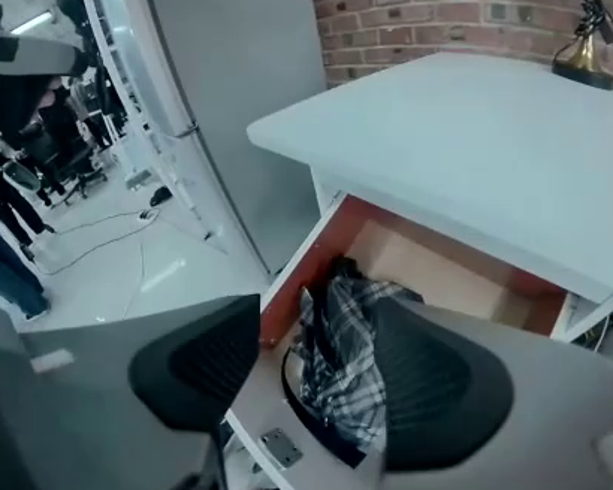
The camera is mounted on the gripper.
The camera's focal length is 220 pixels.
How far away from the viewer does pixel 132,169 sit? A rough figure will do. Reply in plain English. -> From the viewpoint of this photo, pixel 132,169 is 1.55 m away.
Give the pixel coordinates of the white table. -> 515,159
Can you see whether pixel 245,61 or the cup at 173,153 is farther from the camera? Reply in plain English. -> I don't see any cup in this image.
